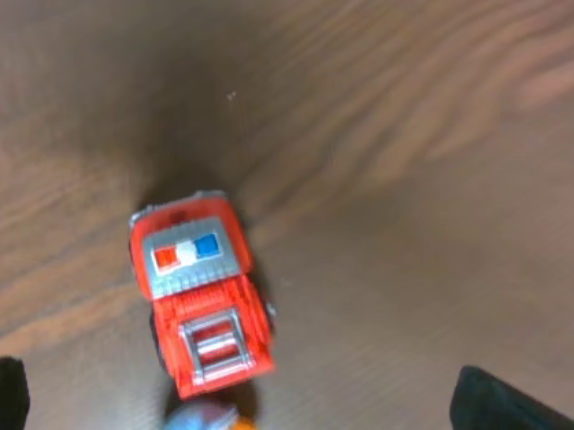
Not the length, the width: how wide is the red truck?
about 1.8 inches
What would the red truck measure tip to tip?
about 3.7 inches
